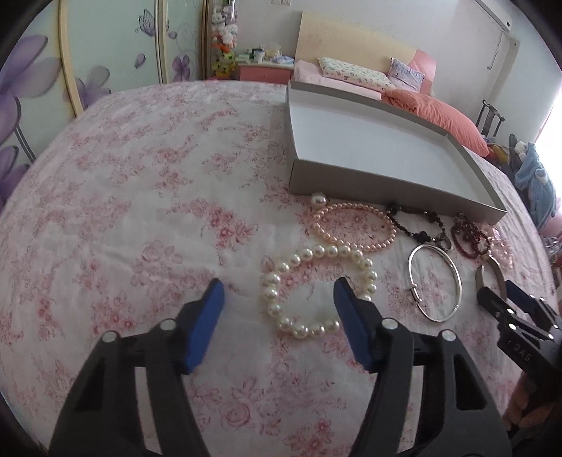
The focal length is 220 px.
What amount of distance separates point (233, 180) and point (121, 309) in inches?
5.28

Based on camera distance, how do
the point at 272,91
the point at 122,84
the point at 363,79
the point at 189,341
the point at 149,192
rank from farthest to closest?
the point at 363,79 > the point at 122,84 > the point at 272,91 > the point at 149,192 > the point at 189,341

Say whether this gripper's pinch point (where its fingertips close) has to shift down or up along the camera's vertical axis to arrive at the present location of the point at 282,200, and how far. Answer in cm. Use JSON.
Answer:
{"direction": "up", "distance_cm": 5.8}

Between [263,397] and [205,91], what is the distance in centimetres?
39.8

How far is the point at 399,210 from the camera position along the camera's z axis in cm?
18.5

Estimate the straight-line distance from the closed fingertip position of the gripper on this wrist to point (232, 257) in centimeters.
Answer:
3.6

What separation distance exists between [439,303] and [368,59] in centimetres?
229.7

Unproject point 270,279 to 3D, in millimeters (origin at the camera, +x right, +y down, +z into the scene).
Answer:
(-6, 31, 131)

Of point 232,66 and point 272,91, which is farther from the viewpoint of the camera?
point 232,66

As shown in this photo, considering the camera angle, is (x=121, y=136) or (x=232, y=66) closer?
(x=121, y=136)

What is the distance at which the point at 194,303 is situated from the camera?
8.9cm

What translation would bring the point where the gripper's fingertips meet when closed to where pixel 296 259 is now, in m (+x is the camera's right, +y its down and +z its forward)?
(0.011, -0.015, 0.007)

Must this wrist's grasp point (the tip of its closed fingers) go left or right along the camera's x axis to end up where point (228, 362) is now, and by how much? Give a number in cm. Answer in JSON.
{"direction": "left", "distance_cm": 2.8}

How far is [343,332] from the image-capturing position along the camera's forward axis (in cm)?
11.8

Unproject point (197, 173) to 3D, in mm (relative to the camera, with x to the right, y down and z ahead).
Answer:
(-73, -50, 177)

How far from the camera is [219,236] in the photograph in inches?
5.72

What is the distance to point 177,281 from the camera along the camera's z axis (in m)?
0.122

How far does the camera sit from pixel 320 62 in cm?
147.0

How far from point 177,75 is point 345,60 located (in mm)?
1510

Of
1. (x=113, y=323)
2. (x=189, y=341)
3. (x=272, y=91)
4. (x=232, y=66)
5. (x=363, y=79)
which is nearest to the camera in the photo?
(x=189, y=341)

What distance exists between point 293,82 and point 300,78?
137.5 cm

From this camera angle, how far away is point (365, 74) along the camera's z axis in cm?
137.9

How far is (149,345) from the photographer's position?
5.9 cm

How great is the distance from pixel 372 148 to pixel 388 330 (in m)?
0.233

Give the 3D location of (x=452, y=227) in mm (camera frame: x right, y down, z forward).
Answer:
(191, -2, 183)

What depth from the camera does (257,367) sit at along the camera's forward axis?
0.331 feet

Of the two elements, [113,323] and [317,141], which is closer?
[113,323]
